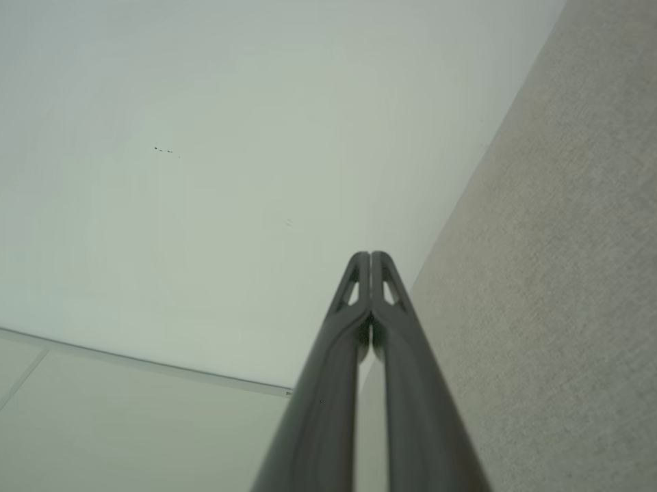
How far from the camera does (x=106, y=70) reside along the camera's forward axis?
622 millimetres

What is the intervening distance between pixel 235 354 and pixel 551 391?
98.4 cm

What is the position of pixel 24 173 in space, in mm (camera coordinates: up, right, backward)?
(148, -614, -722)

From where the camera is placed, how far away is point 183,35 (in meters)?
0.56

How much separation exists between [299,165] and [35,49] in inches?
18.43

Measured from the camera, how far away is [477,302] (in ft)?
0.96

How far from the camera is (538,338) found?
8.00 inches

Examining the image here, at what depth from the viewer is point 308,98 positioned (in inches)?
22.57

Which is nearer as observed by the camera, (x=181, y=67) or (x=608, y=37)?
(x=608, y=37)

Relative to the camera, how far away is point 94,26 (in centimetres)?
57.8

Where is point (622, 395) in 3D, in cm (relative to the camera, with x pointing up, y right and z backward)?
(-7.3, 14.2, -14.3)

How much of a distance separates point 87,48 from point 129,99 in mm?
96

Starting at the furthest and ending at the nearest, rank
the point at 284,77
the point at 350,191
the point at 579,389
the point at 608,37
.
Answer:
the point at 350,191 > the point at 284,77 > the point at 608,37 > the point at 579,389

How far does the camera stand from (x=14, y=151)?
0.69 meters

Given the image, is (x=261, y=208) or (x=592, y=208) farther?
(x=261, y=208)

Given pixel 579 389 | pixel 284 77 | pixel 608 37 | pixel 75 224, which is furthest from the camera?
pixel 75 224

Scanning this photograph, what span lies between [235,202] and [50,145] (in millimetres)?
357

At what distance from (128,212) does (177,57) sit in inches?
13.70

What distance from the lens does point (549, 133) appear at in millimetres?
242

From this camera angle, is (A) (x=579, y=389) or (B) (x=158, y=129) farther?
(B) (x=158, y=129)

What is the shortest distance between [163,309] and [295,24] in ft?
2.44

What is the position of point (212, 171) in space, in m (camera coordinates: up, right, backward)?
(0.152, -0.231, -0.701)

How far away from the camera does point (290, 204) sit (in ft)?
2.33
